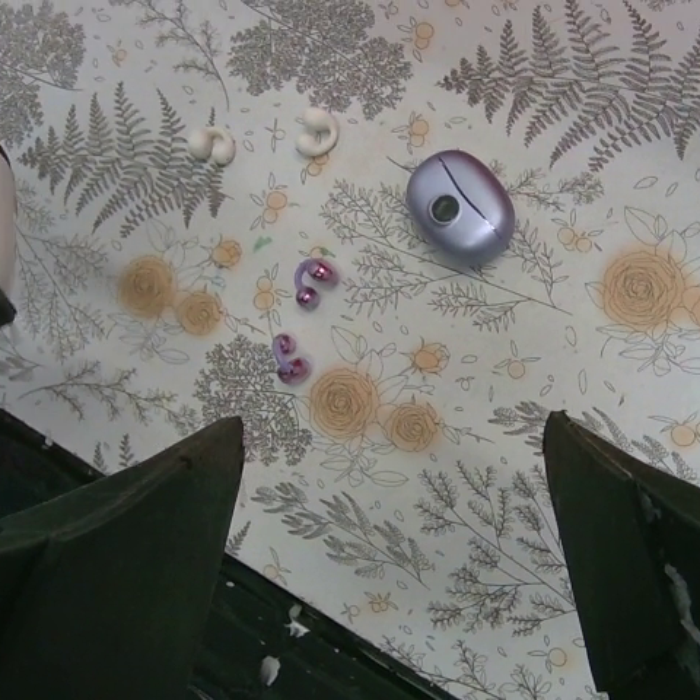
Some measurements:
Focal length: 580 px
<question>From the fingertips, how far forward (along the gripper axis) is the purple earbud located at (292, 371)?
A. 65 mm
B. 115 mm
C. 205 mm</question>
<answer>B</answer>
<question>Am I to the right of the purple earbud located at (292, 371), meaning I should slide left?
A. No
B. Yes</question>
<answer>B</answer>
